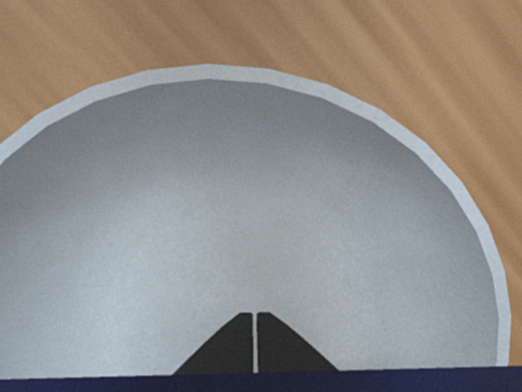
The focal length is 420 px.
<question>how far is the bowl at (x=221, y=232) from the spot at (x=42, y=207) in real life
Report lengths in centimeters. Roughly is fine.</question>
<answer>5cm</answer>
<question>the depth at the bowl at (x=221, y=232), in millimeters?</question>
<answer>126mm</answer>
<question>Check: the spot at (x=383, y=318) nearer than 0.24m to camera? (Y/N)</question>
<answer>Y</answer>
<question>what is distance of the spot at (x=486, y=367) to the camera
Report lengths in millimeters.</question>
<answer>61mm</answer>
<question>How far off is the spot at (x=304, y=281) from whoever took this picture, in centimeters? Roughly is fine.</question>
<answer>13cm</answer>
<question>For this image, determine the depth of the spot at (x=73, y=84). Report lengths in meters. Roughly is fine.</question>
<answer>0.12m</answer>
